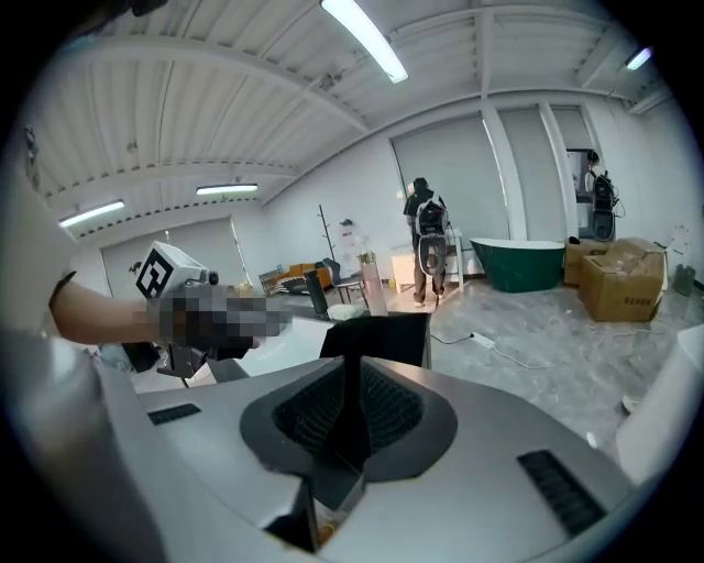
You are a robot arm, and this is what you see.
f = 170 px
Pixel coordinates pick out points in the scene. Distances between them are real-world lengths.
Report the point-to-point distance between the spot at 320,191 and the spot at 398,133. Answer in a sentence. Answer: It's about 199 centimetres.
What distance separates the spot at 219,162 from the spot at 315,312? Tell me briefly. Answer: Around 336 centimetres.
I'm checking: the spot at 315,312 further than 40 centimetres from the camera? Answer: yes
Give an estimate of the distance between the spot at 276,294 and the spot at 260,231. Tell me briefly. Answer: Straight line: 207 centimetres.
